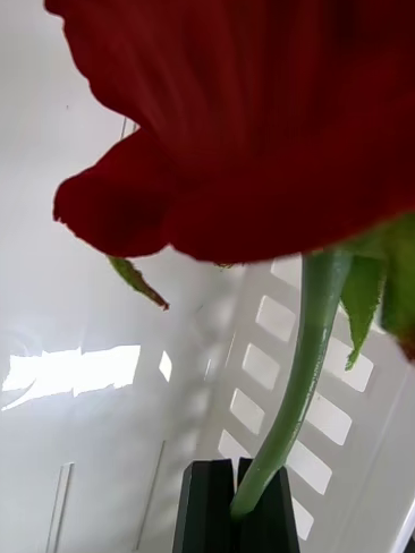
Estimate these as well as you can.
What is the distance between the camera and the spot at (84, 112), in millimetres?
140 millimeters.
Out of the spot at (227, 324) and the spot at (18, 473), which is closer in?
The spot at (18, 473).
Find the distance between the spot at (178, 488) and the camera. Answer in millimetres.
247 millimeters.
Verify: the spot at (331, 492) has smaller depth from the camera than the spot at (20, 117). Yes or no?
No.
